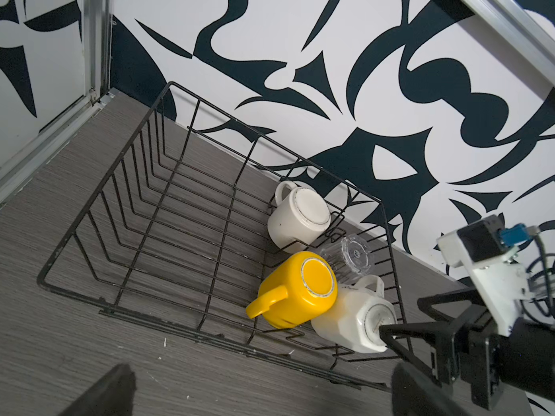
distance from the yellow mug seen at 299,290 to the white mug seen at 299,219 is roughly 5.2 inches
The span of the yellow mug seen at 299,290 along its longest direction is 4.4 inches.
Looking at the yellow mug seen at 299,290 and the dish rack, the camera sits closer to the yellow mug.
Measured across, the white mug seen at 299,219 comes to 3.4 inches.
